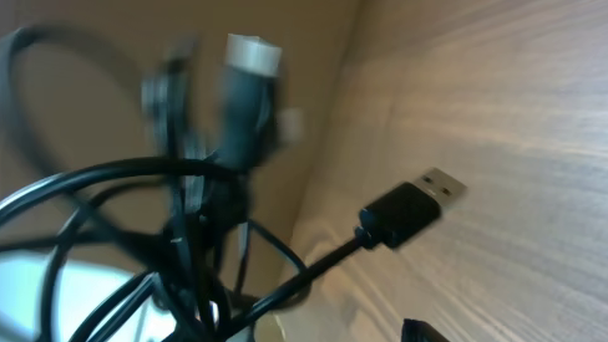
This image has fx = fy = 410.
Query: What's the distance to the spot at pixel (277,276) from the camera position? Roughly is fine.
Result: 84 centimetres
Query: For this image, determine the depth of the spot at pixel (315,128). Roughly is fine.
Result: 80 centimetres
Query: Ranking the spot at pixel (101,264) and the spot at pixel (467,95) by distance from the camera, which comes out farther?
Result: The spot at pixel (101,264)
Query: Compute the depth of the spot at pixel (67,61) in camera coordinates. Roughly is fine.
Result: 68 centimetres
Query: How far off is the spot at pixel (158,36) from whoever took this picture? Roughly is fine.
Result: 70 centimetres
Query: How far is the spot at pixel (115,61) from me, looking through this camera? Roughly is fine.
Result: 70 centimetres
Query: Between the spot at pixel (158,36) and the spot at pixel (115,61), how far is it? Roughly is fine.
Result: 8 centimetres
